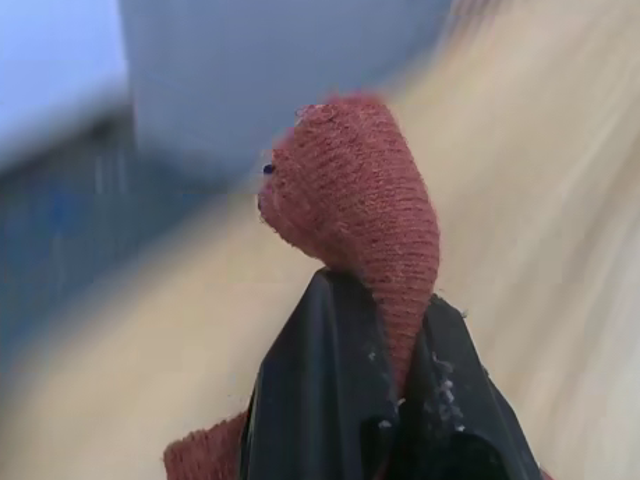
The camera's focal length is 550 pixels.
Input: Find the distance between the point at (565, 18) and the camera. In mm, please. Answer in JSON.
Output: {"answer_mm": 357}
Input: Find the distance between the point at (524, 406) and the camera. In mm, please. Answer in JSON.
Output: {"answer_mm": 183}
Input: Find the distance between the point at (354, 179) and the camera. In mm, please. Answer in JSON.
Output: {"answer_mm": 78}
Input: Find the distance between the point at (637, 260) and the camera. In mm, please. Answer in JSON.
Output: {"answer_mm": 220}
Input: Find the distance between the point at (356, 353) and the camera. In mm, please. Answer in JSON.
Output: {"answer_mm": 65}
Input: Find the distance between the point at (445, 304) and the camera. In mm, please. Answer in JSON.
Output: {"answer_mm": 78}
